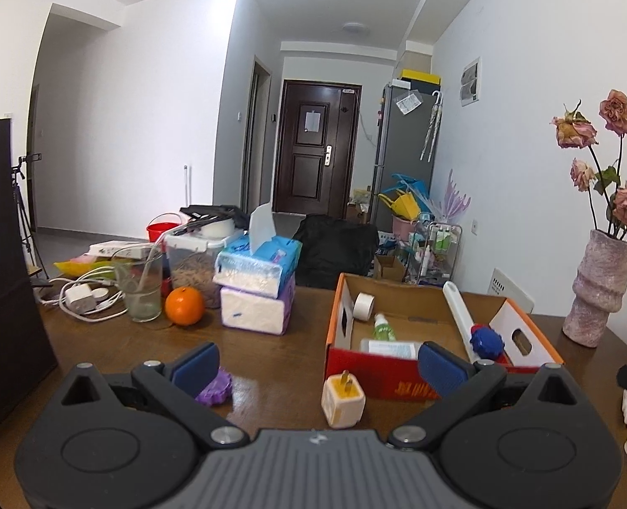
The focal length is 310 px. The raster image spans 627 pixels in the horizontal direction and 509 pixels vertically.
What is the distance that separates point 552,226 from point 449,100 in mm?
1913

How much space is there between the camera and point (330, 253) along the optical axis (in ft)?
5.842

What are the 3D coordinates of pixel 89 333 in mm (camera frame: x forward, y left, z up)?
(389, 357, -120)

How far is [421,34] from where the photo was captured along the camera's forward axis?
2.689 meters

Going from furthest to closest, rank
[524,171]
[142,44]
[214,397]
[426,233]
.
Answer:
[142,44]
[426,233]
[524,171]
[214,397]

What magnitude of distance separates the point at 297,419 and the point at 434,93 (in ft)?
10.324

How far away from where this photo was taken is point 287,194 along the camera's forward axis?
187.83 inches

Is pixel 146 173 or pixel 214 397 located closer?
pixel 214 397

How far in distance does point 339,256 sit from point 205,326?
1331 millimetres

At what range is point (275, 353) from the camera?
0.422 meters

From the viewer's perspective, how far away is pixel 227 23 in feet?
7.025

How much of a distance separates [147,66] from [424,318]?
317.1 cm

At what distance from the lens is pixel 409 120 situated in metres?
2.711

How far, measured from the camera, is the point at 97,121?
8.137 ft

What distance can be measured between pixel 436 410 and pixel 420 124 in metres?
3.106

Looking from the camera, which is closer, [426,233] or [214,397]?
[214,397]

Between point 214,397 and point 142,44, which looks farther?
point 142,44

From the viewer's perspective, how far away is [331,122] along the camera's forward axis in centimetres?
438.8

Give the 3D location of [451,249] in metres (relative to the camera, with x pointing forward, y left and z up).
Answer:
(1.969, -0.929, 0.043)

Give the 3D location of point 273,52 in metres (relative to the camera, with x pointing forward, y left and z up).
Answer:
(3.617, 0.554, 2.777)

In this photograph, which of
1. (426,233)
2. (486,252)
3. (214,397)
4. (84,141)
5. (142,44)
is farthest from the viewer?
(84,141)

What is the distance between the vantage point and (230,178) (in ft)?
10.020

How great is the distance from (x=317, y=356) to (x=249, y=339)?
0.104m
